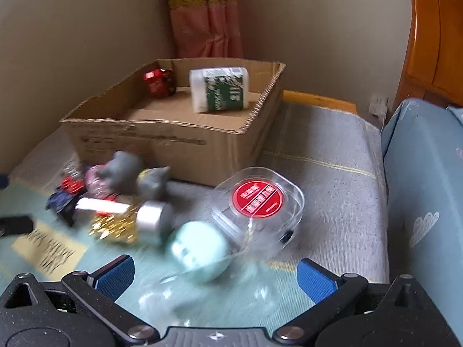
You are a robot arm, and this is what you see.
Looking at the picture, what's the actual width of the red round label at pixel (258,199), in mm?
44 mm
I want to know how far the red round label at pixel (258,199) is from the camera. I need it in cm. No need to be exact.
22 cm
